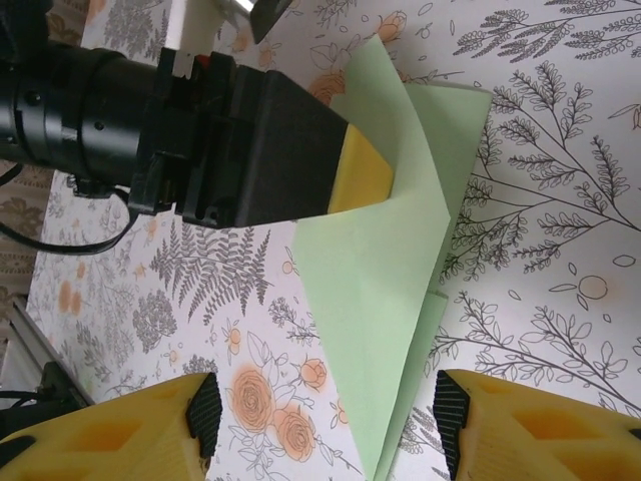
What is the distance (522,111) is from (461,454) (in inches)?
5.76

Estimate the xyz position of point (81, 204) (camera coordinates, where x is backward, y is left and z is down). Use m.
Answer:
(-0.483, 0.301, -0.044)

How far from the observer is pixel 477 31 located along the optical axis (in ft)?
0.611

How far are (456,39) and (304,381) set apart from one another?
0.200 metres

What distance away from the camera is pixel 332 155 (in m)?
0.149

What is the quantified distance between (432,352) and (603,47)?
0.144 m

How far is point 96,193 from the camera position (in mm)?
173

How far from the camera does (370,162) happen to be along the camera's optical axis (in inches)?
6.33

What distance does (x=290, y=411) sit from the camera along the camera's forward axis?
23.2 centimetres

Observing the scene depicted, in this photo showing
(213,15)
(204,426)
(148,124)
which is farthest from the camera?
(213,15)

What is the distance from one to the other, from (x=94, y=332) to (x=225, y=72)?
0.379 metres

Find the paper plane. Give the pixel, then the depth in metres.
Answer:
[391, 271], 0.187 metres

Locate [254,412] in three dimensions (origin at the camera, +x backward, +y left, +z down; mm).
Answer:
(-251, 44, 111)

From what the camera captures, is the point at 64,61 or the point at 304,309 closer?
the point at 64,61

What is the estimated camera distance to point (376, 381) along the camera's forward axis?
19.4cm

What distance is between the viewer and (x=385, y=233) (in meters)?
0.190

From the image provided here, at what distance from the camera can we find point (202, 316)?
11.72 inches

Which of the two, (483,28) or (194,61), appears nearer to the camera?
(194,61)
